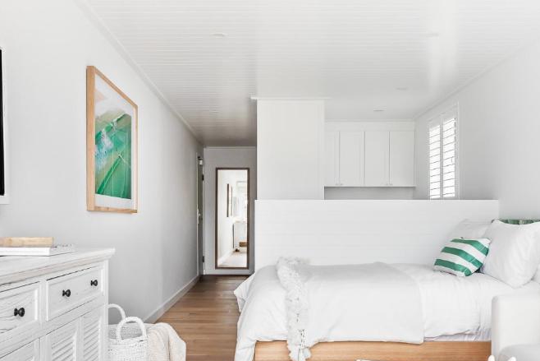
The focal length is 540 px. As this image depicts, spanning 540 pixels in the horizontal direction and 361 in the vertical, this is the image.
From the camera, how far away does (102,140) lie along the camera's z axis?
360 centimetres

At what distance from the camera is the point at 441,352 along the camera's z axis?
3353mm

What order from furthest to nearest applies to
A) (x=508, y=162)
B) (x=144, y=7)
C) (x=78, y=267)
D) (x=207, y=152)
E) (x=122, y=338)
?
(x=207, y=152) > (x=508, y=162) > (x=144, y=7) > (x=122, y=338) > (x=78, y=267)

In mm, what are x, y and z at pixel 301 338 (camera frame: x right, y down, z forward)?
(191, 959, 3272)

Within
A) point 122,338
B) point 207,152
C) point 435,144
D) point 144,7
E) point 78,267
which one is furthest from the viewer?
point 207,152

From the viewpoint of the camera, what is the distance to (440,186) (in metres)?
6.27

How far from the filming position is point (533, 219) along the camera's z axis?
4.15 m

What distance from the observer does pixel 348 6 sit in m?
3.43

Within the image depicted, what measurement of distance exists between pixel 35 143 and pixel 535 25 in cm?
333

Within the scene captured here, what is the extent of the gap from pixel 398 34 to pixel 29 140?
2663 millimetres

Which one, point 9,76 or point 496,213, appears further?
point 496,213

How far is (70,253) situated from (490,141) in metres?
4.05

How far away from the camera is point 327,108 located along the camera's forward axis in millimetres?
6501

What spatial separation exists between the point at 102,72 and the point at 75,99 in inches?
23.3

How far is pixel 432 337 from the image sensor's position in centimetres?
335

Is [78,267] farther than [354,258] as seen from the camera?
No

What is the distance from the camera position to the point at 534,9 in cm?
354

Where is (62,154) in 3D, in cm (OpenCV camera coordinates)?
(-114, -14, 295)

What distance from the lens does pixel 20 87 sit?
245 centimetres

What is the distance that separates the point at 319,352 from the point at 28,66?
232cm

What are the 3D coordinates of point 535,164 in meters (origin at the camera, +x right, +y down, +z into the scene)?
(1.99, -0.12, 4.16)

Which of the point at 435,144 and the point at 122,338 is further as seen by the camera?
the point at 435,144

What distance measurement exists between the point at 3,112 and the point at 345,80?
3718 millimetres
